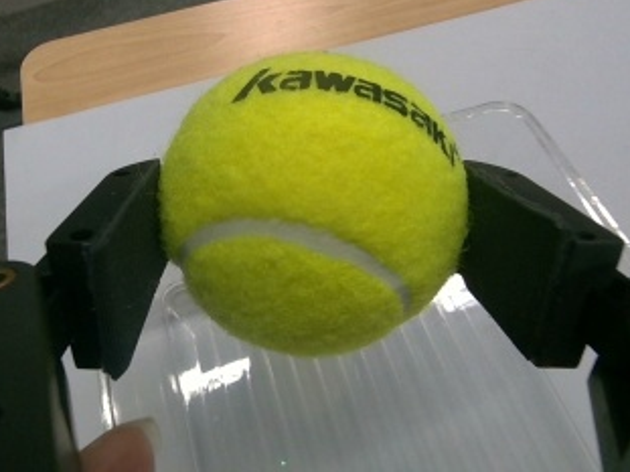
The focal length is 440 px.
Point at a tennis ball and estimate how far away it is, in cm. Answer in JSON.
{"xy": [312, 183], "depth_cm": 8.1}
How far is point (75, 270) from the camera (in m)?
0.075
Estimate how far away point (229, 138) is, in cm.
8.7
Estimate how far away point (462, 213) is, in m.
0.097
